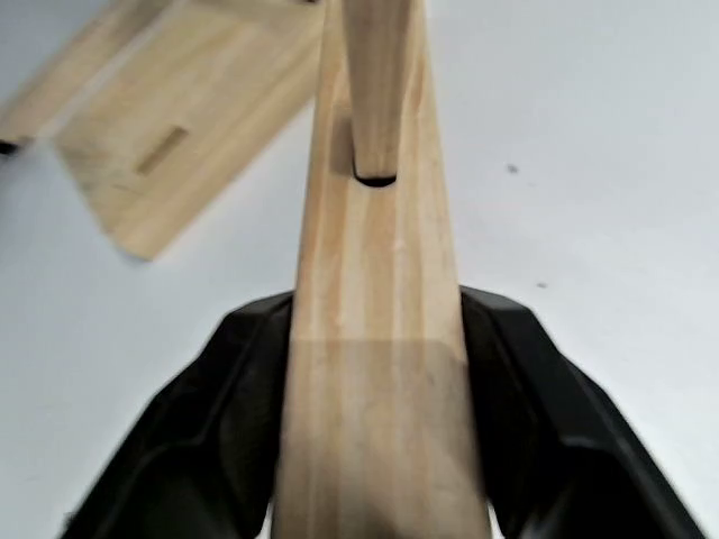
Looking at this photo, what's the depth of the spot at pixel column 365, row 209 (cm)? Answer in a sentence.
In this image, the depth of the spot at pixel column 365, row 209 is roughly 9.4 cm.

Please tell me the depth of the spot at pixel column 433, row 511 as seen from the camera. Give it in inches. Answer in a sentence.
The z-distance from the camera to the spot at pixel column 433, row 511 is 2.5 in.

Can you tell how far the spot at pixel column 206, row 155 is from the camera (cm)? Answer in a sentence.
Along the camera's viewing axis, the spot at pixel column 206, row 155 is 17.4 cm out.

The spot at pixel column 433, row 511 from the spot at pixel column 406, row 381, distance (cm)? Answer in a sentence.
Measured in 3D, the distance from the spot at pixel column 433, row 511 to the spot at pixel column 406, row 381 is 2.4 cm.

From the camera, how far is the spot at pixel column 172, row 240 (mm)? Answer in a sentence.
The camera is separated from the spot at pixel column 172, row 240 by 189 mm.

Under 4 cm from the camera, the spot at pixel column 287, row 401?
No

